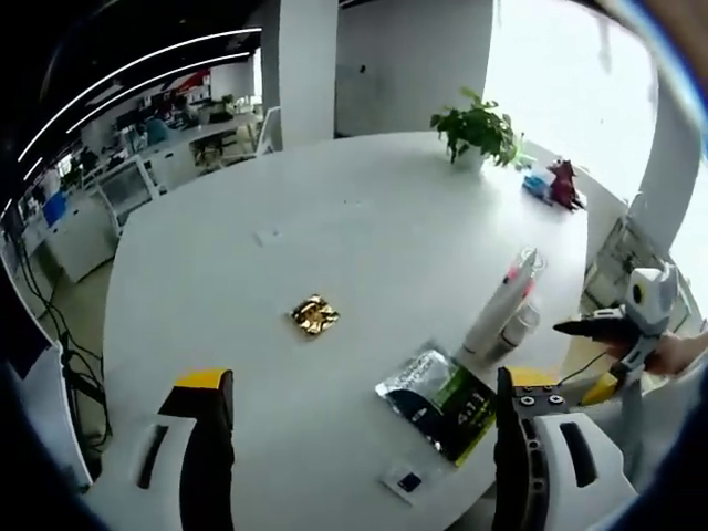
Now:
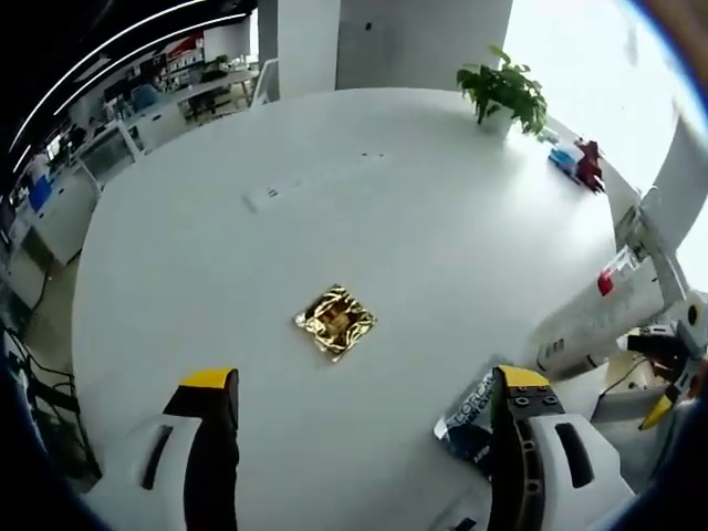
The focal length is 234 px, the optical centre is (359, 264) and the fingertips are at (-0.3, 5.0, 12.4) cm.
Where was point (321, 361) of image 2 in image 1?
[302, 340]
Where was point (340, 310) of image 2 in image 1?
[317, 310]
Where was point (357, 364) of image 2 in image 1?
[327, 343]
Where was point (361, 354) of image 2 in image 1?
[329, 337]
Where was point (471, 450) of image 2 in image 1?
[409, 411]
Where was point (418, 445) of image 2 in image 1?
[364, 401]
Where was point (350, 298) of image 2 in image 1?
[324, 302]
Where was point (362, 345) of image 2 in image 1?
[330, 331]
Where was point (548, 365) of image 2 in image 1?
[473, 347]
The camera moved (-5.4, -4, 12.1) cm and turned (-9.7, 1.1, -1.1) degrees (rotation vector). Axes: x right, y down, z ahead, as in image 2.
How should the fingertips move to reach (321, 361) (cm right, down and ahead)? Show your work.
Match in image 1: (302, 340)
Lens distortion: small
Corrected for the turn = (302, 340) rotated by (9.7, -1.1, 1.1) degrees = (298, 297)
Shift in y = 297 - 361 = -64 px
Pixels from centre = 297 - 264 = 33 px
Depth = (focal length * move down - pixels from centre * move ahead) / shift = (234 * (-4) - 33 * 12.1) / (-64) = (-936 - 399.3) / (-64) = -1335.3 / (-64) = 20.9 cm
Right of the camera ~ -3.6 cm
Down from the camera ~ 9.2 cm
Offset = (right, down, depth) - fingertips = (-3.6, 9.2, 20.9) - (-0.3, 5.0, 12.4) = (-3.3, 4.2, 8.5) cm
If I closed now, would that point be between the fingertips? no
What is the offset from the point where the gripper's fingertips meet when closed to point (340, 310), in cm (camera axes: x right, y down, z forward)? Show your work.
Match in image 1: (317, 310)
Lens distortion: small
Corrected for the turn = (317, 310) rotated by (9.7, -1.1, 1.1) degrees = (313, 269)
Shift in y = 269 - 310 = -41 px
Pixels from centre = 269 - 264 = 5 px
Depth = (focal length * move down - pixels from centre * move ahead) / shift = (234 * (-4) - 5 * 12.1) / (-41) = (-936 - 60.5) / (-41) = -996.5 / (-41) = 24.3 cm
Right of the camera = (x - centre x) * depth / focal length = (340 - 359) * 24.3 / 234 = -2.0 cm
Down from the camera = (y - centre y) * depth / focal length = (310 - 264) * 24.3 / 234 = 4.8 cm
Offset = (right, down, depth) - fingertips = (-2.0, 4.8, 24.3) - (-0.3, 5.0, 12.4) = (-1.7, -0.2, 11.9) cm
If I closed now, would that point be between the fingertips? no
